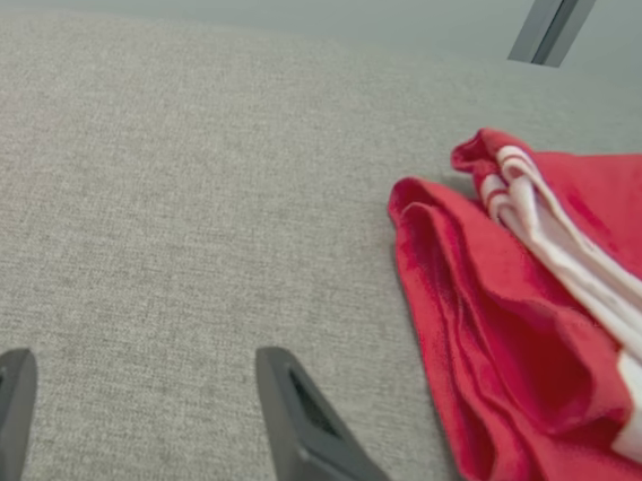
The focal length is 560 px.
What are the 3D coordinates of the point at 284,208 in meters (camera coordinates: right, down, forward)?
(-0.014, -0.012, 0.218)

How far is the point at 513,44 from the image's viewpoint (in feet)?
2.294

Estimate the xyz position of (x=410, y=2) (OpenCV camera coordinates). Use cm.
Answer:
(8.9, -24.9, 65.2)

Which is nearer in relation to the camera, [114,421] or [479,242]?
[114,421]

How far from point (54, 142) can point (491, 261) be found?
0.555 feet

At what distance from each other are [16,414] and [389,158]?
8.07 inches

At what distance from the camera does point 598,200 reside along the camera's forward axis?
8.60 inches

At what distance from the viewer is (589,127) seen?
336 mm

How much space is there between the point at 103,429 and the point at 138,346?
0.028 meters

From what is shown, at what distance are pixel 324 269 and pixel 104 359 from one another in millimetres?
81

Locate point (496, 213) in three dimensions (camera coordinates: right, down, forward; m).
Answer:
(0.055, -0.008, 0.206)

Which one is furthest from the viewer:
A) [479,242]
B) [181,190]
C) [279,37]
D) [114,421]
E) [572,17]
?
[572,17]

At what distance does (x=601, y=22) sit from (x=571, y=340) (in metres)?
0.643

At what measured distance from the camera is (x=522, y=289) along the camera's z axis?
17.6cm

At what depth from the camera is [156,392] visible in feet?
0.480

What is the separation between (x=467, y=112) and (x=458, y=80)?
0.049m

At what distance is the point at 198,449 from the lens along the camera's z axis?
138 mm

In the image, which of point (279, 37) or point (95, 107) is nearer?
point (95, 107)

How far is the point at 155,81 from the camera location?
282 millimetres

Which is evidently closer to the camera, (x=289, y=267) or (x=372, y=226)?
(x=289, y=267)

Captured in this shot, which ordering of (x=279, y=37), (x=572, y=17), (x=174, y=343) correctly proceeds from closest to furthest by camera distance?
1. (x=174, y=343)
2. (x=279, y=37)
3. (x=572, y=17)

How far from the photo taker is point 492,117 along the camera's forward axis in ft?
1.035

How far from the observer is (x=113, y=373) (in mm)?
147
